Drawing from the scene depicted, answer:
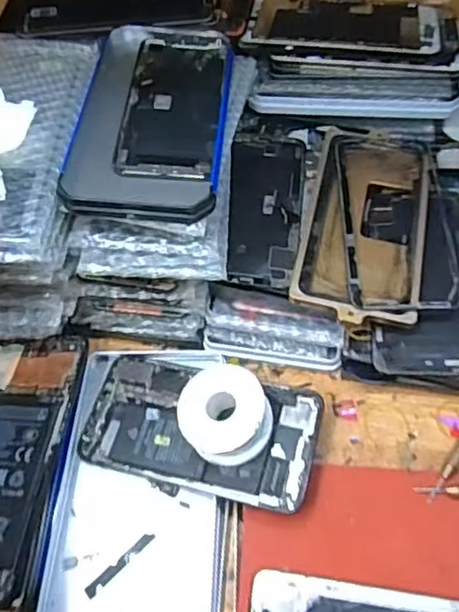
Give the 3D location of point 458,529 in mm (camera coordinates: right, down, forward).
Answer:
(138, 133, 375)

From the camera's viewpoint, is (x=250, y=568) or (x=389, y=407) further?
(x=389, y=407)

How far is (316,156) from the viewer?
46.9 cm

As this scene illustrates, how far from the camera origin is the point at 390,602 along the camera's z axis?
1.177 feet

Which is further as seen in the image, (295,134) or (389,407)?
(295,134)

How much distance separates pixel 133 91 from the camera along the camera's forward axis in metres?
0.405

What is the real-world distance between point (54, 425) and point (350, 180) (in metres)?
0.275

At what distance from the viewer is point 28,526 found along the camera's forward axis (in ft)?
1.245

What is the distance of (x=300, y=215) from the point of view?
0.440 meters

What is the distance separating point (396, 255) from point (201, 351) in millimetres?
156

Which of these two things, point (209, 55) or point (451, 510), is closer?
point (451, 510)

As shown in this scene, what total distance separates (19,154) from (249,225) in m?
0.163

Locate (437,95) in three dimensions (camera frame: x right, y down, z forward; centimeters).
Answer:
(16.2, -16.5, 44.9)

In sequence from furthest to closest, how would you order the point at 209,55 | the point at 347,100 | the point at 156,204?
the point at 347,100 → the point at 209,55 → the point at 156,204

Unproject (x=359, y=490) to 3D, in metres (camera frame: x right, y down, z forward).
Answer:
(0.082, 0.114, 0.391)

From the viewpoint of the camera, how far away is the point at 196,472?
39.3 centimetres

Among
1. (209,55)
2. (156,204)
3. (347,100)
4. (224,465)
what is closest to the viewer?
(156,204)

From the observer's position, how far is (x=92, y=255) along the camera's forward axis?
376 mm

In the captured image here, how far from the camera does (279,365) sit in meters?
0.441

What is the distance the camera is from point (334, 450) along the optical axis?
0.410 metres

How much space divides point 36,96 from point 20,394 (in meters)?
0.200

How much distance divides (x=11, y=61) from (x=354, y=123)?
0.271 meters

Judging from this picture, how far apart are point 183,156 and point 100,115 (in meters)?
0.066
